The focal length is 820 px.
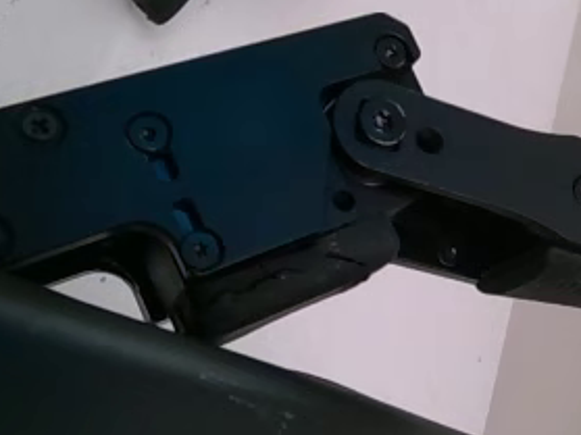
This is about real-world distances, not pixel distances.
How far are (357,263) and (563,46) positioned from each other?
0.664 m

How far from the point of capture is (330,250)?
0.287 ft

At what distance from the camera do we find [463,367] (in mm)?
560

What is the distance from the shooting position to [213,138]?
85mm

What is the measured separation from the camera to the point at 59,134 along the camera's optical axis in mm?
82

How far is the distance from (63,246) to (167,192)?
11 millimetres

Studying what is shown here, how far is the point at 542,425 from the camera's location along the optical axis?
1.863 ft

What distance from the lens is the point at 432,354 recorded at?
0.512 m

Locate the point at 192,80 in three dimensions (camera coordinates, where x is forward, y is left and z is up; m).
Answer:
(0.087, 0.010, 0.014)

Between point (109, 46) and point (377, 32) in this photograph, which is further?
point (109, 46)

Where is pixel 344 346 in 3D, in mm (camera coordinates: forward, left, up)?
(421, -28, -66)

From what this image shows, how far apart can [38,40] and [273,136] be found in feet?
0.628

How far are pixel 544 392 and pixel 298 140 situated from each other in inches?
21.31

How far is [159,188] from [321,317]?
0.324m

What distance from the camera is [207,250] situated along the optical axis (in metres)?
0.082

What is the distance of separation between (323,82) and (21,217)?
0.108ft

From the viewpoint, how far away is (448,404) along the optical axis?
0.543 metres

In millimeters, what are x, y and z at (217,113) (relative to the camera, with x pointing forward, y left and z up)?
(86, 7, 10)

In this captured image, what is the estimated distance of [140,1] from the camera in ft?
0.919
